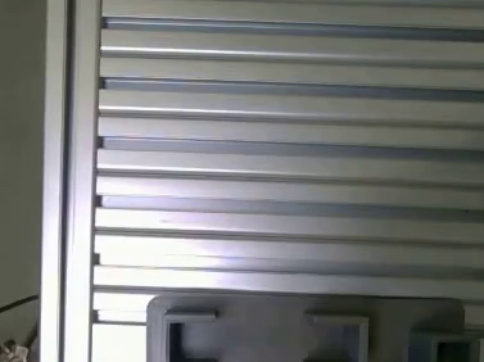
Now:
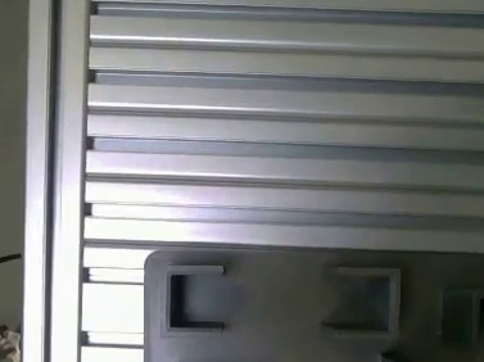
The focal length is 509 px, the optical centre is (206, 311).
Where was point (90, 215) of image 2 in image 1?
[99, 263]
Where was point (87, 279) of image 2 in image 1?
[96, 320]
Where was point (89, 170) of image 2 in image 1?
[98, 224]
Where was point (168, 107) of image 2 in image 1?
[169, 167]
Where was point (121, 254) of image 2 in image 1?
[126, 298]
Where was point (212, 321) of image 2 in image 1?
[207, 358]
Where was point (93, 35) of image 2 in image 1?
[102, 103]
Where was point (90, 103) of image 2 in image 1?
[99, 165]
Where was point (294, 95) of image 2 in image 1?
[281, 158]
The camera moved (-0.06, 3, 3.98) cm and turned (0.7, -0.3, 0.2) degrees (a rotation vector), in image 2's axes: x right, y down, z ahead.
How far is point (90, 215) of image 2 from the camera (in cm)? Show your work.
Match in image 1: (99, 263)
Lens distortion: small
Corrected for the turn = (99, 263) rotated by (-0.7, 0.3, -0.2) degrees = (102, 270)
Parallax in y = 270 - 215 = 55 px
Pixels from centre = 270 - 311 = -41 px
Depth = (focal length · move down - pixels from centre · move ahead) / parallax = (509 · 3 - (-41) · 3.98) / 55 = (1527 - (-163.18)) / 55 = 1690.18 / 55 = 30.7 cm
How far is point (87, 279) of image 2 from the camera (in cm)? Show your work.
Match in image 1: (96, 320)
Lens distortion: small
Corrected for the turn = (96, 320) rotated by (-0.7, 0.3, -0.2) degrees = (99, 327)
Parallax in y = 327 - 279 = 48 px
Pixels from centre = 327 - 311 = 16 px
Depth = (focal length · move down - pixels from centre · move ahead) / parallax = (509 · 3 - 16 · 3.98) / 48 = (1527 - 63.68) / 48 = 1463.32 / 48 = 30.5 cm
